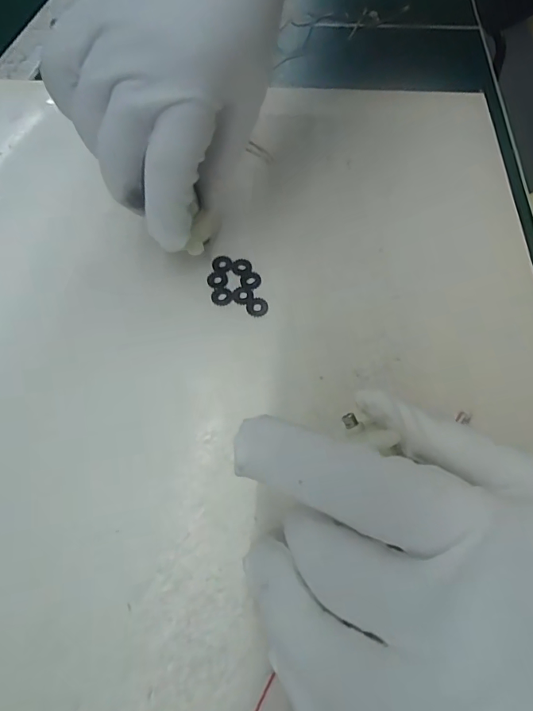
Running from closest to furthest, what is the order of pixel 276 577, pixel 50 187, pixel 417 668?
pixel 417 668
pixel 276 577
pixel 50 187

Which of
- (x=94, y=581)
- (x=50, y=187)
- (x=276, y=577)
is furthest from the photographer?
(x=50, y=187)

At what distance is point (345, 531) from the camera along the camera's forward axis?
144 millimetres

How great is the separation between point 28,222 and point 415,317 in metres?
0.22

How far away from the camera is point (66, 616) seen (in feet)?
0.56

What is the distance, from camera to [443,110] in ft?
0.99

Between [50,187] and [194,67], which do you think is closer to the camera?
[194,67]

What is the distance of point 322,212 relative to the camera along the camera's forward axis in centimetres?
26.2

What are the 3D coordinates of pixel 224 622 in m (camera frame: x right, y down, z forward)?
(-0.015, 0.090, 0.170)

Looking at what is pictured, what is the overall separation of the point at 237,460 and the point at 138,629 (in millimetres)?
70

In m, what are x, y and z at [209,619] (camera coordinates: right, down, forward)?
(-0.020, 0.089, 0.170)

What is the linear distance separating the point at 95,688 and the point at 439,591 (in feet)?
0.38

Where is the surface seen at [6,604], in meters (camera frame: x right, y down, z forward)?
(-0.094, 0.088, 0.173)

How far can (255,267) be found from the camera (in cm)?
24.0

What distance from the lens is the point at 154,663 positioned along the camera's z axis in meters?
0.17

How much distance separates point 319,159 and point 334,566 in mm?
235

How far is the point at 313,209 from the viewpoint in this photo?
0.26m

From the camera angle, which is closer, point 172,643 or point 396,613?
point 396,613

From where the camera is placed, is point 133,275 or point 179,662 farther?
point 133,275

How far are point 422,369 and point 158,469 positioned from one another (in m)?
0.12

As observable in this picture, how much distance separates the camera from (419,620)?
0.13 m

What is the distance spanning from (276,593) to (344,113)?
29.1cm

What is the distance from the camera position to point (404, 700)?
0.422 ft
